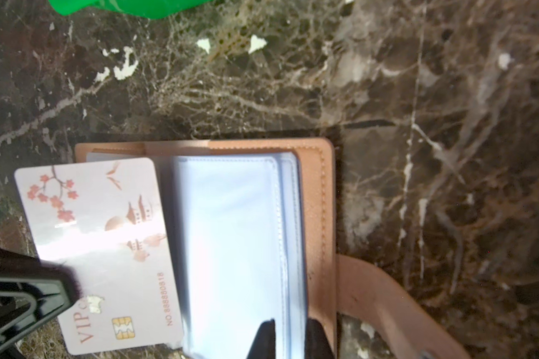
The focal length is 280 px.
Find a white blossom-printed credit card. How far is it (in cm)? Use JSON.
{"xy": [91, 204], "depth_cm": 11.9}
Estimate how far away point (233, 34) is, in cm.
11.8
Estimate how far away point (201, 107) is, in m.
0.13
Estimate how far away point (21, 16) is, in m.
0.20
